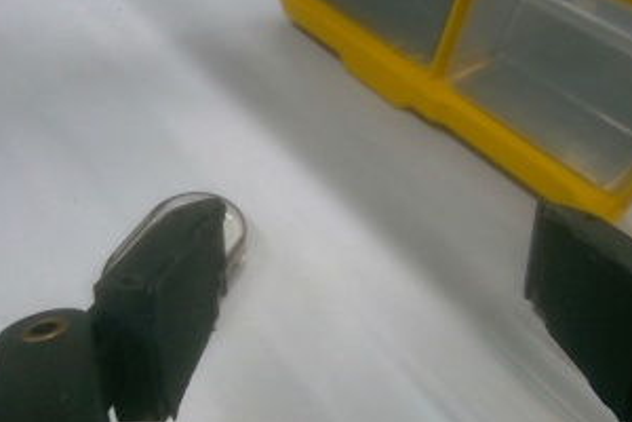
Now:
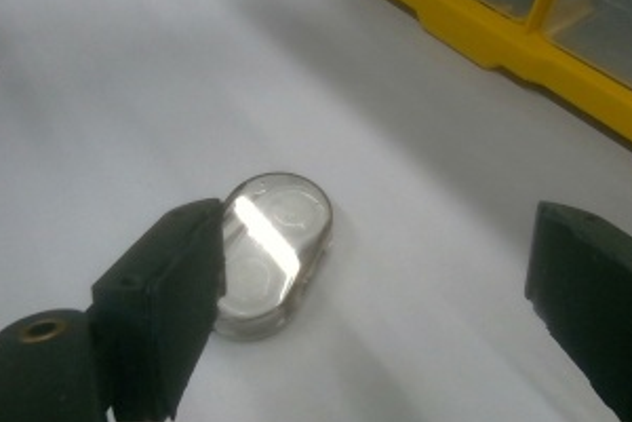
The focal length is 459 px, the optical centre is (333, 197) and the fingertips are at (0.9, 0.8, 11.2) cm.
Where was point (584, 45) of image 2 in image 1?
[479, 93]
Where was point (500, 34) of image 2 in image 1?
[409, 79]
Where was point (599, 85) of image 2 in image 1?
[490, 127]
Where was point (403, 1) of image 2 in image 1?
[328, 44]
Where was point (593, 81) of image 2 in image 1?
[485, 123]
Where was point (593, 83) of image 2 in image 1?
[485, 125]
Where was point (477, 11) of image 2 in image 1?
[390, 58]
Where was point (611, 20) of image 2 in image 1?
[503, 73]
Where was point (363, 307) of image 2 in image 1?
[273, 315]
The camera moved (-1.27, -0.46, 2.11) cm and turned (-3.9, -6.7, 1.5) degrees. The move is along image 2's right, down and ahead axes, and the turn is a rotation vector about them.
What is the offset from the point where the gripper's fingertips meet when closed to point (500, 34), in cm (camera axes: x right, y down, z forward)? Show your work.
Same point in image 1: (409, 79)
Lens distortion: small
Corrected for the turn = (409, 79) rotated by (3.9, 6.7, -1.5) degrees = (464, 39)
Disparity in x = 464 - 500 = -36 px
Pixels from centre = 464 - 333 = 131 px
Depth = (focal length · move right - pixels from centre · move ahead) / disparity = (459 · (-1.27) - 131 · 2.11) / (-36) = (-582.93 - 276.41) / (-36) = -859.34 / (-36) = 23.9 cm
Right of the camera = (x - centre x) · depth / focal length = (500 - 333) · 23.9 / 459 = 8.7 cm
Down from the camera = (y - centre y) · depth / focal length = (34 - 197) · 23.9 / 459 = -8.5 cm
From the fingertips = (right, down, depth) - fingertips = (8.7, -8.5, 23.9) - (0.9, 0.8, 11.2) = (7.8, -9.3, 12.7) cm
Would the fingertips close on that exact spot? no
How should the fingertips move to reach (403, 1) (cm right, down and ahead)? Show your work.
Same point in image 1: (328, 44)
Lens distortion: small
Corrected for the turn = (328, 44) rotated by (3.9, 6.7, -1.5) degrees = (378, 7)
Disparity in x = 378 - 403 = -25 px
Pixels from centre = 378 - 333 = 45 px
Depth = (focal length · move right - pixels from centre · move ahead) / disparity = (459 · (-1.27) - 45 · 2.11) / (-25) = (-582.93 - 94.95) / (-25) = -677.88 / (-25) = 27.1 cm
Right of the camera = (x - centre x) · depth / focal length = (403 - 333) · 27.1 / 459 = 4.1 cm
Down from the camera = (y - centre y) · depth / focal length = (1 - 197) · 27.1 / 459 = -11.6 cm
From the fingertips = (right, down, depth) - fingertips = (4.1, -11.6, 27.1) - (0.9, 0.8, 11.2) = (3.2, -12.4, 15.9) cm
Would the fingertips close on that exact spot? no
